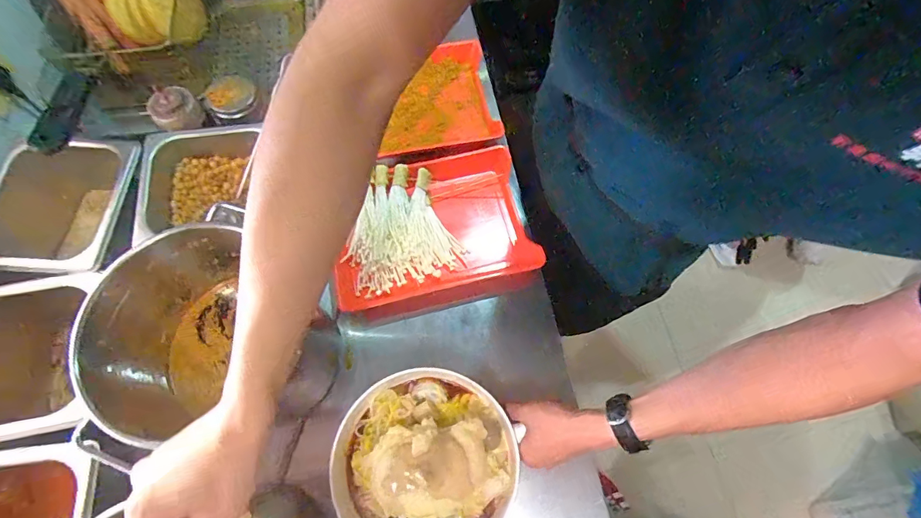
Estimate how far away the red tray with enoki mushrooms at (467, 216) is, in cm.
64.1
